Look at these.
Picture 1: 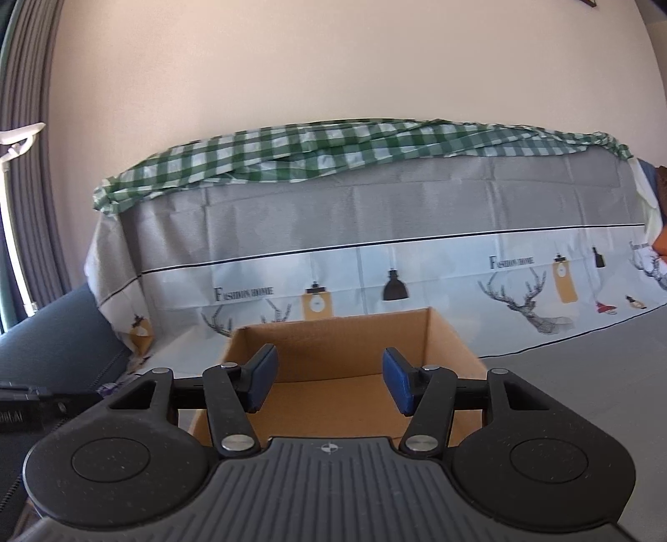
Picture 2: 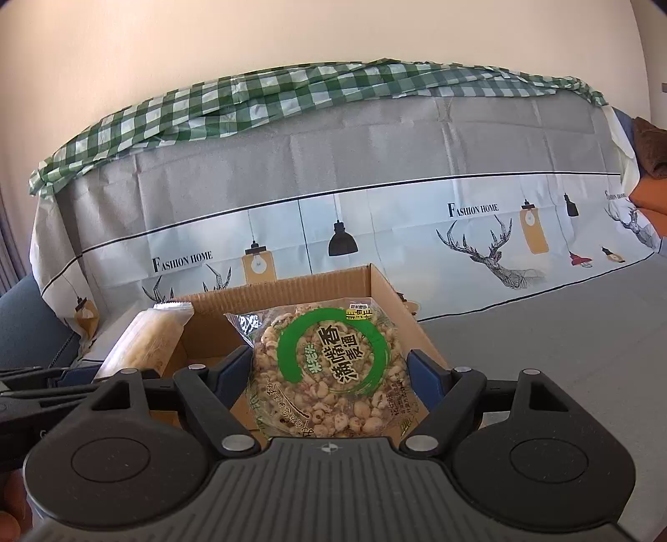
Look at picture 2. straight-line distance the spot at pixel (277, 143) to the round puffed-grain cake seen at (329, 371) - 0.53 metres
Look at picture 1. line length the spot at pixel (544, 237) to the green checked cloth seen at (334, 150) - 0.55 metres
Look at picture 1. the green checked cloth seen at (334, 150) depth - 0.62 metres
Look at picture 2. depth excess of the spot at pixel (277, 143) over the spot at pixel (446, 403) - 0.47 metres
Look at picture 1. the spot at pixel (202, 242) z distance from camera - 0.63 metres
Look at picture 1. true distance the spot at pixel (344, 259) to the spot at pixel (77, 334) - 0.55 metres
